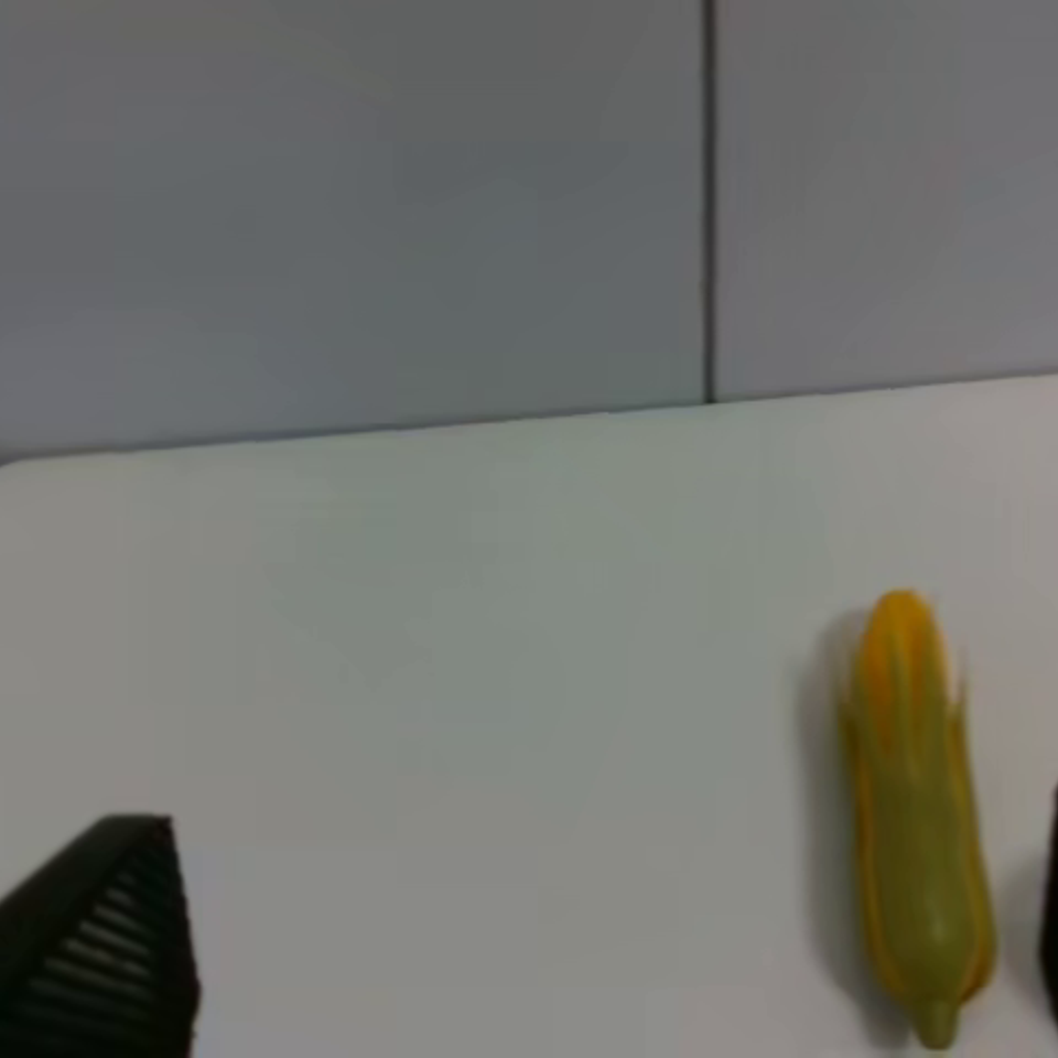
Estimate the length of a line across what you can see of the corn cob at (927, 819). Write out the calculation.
Real size ≈ 4.6 cm
Endpoints: (853, 829), (975, 813)
Size in the image = √((975 − 853)² + (829 − 813)²) = 123 px
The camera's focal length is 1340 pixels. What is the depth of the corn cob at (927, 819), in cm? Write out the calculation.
Depth = focal length × real size ÷ size in the image = 1340 × 4.6 ÷ 123 = 50.1 cm
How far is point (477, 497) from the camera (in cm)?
67.7
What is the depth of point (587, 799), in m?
0.556
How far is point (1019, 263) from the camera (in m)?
0.660
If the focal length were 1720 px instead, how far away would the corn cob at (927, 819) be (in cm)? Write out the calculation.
Depth = focal length × real size ÷ size in the image = 1720 × 4.6 ÷ 123 = 64.3 cm
